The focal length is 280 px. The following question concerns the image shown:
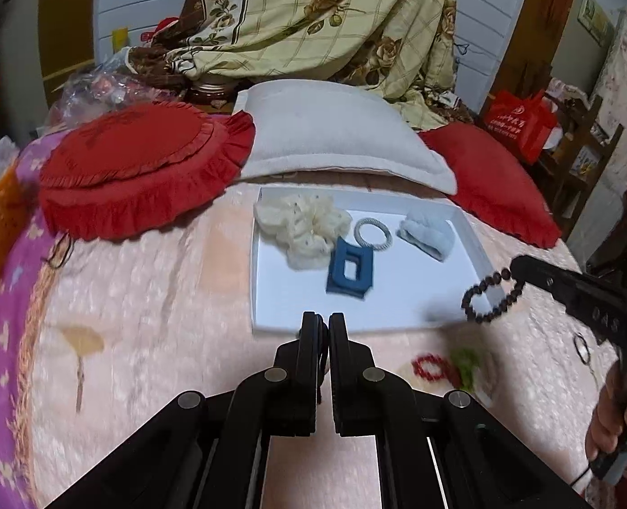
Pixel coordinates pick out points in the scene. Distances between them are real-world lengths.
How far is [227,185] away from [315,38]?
62.9 centimetres

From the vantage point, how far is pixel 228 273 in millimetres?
309

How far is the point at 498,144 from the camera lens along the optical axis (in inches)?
21.02

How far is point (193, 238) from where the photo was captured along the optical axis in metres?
0.318

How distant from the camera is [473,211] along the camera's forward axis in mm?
468

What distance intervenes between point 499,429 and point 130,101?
0.922 meters

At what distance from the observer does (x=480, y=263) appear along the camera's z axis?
1.219ft

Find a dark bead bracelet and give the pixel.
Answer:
[491,297]

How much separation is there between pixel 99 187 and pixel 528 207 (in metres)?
0.758

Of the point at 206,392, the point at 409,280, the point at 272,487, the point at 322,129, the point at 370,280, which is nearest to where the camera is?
the point at 272,487

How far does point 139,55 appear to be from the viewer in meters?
0.560

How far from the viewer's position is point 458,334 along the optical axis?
304 mm

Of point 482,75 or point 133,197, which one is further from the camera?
point 482,75

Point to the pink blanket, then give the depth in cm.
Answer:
[153, 286], 28.1 cm

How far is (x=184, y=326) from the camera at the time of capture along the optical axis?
0.259 m

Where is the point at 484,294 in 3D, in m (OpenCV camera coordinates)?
(0.255, 0.060, 0.353)

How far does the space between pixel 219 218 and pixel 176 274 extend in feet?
0.320

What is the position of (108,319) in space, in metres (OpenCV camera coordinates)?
(-0.230, 0.073, 0.242)

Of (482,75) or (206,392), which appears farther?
(482,75)
